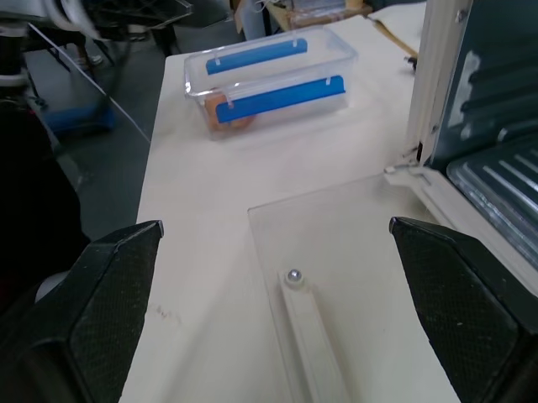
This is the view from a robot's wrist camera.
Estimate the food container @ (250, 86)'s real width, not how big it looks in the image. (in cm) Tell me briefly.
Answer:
In reality, the food container @ (250, 86) is 18.4 centimeters wide.
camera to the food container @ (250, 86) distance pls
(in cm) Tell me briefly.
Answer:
The depth of the food container @ (250, 86) is 36.3 centimeters.
